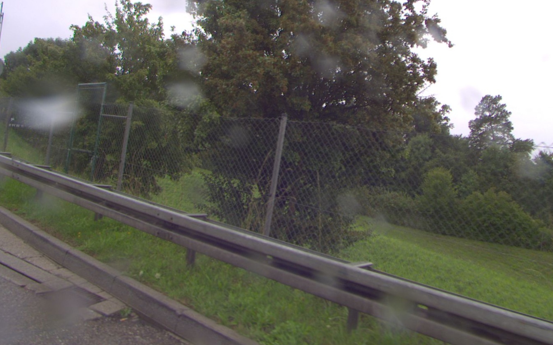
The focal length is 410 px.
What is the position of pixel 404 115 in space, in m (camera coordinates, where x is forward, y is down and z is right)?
(10.08, -1.40, 3.25)

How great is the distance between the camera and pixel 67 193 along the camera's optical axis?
569cm

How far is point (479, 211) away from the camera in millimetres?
36998

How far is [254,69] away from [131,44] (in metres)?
15.1

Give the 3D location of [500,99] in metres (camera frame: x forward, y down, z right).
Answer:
(60.82, -10.92, 34.92)

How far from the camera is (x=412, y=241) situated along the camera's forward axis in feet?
118

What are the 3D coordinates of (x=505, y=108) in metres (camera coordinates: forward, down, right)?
(62.58, -9.88, 36.72)

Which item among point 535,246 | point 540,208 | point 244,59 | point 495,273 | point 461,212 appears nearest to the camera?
point 244,59

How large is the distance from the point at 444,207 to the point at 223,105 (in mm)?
35655

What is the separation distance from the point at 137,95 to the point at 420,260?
22706 millimetres

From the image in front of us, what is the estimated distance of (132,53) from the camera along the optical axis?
798 inches

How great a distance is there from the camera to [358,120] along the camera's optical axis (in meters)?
9.29

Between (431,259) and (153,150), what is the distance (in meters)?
21.5

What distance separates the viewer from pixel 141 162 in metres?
25.1

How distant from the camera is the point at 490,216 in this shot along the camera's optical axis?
119 ft

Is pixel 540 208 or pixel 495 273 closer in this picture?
pixel 495 273

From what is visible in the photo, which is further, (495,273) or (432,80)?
(495,273)

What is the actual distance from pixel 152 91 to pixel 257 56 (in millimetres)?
16206

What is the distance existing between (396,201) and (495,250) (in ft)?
35.2

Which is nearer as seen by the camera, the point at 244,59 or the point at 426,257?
the point at 244,59

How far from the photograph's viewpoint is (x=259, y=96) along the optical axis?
9192mm

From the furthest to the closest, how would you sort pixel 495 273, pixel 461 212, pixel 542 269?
pixel 461 212, pixel 542 269, pixel 495 273

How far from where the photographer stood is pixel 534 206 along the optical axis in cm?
5484
